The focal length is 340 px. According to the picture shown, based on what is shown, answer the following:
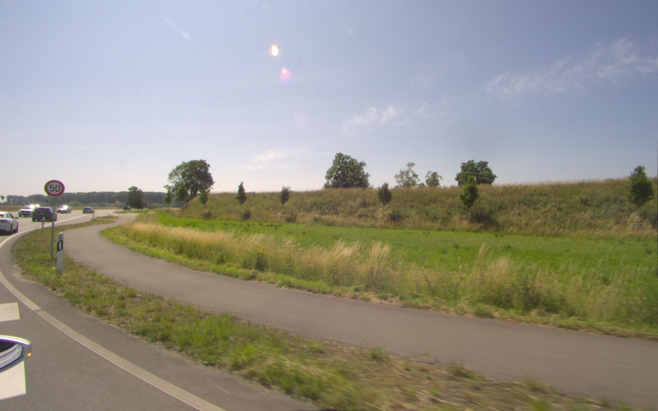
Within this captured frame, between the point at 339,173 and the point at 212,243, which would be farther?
the point at 339,173

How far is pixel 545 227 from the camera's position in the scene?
37.3 m

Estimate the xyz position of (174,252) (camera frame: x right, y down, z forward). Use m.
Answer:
(-7.07, 1.79, 15.31)

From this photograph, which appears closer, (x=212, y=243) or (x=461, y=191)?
(x=212, y=243)

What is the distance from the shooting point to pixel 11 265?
984 centimetres

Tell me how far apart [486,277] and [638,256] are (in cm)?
2054

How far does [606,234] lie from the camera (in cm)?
3350

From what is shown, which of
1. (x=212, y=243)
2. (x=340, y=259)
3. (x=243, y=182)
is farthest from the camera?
(x=243, y=182)

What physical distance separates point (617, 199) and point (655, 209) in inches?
128

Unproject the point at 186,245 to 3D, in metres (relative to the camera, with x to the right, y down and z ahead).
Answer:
(-6.38, 1.43, 15.02)

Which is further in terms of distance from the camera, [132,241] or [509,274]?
[132,241]

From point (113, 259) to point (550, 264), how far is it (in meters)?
19.8

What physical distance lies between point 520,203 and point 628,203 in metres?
10.2

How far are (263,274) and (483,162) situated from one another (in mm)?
62437

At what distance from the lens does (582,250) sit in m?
23.7

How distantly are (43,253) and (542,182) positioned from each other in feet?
165

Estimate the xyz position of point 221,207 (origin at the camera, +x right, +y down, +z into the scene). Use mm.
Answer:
(-21797, -843, 67960)

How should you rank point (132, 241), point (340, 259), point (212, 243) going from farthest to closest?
1. point (132, 241)
2. point (212, 243)
3. point (340, 259)

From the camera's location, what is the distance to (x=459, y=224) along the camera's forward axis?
137ft

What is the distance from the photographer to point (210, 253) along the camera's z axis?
1379 centimetres

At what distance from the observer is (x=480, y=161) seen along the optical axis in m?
63.8

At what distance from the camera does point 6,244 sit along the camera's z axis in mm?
15536

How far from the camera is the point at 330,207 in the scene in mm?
55747
